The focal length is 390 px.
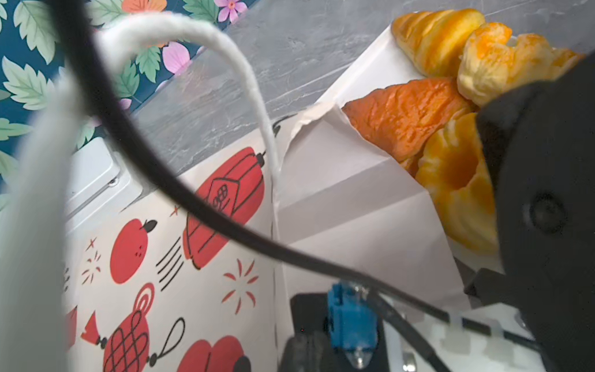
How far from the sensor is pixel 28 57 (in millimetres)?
474

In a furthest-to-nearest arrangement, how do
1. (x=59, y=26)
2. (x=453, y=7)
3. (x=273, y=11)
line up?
(x=273, y=11)
(x=453, y=7)
(x=59, y=26)

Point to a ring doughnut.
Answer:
(456, 177)

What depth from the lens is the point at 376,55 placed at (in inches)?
17.48

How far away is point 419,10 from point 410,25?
85 mm

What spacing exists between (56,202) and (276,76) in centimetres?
45.6

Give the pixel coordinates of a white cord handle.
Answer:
[163, 27]

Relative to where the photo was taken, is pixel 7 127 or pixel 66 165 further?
pixel 7 127

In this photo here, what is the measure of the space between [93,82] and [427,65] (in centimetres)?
38.0

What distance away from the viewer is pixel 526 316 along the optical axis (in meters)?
0.06

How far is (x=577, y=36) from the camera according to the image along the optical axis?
368 mm

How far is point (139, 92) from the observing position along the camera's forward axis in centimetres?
57.7

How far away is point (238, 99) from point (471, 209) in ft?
1.08

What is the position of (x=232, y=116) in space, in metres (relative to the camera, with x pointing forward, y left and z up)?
(0.481, 0.081, 0.083)

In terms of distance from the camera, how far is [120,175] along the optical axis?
449 mm

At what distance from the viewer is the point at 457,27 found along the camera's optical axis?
358mm

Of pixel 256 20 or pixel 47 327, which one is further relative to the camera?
pixel 256 20

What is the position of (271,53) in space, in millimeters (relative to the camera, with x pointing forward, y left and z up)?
(521, 36, 174)

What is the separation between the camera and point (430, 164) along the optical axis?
29.2 cm
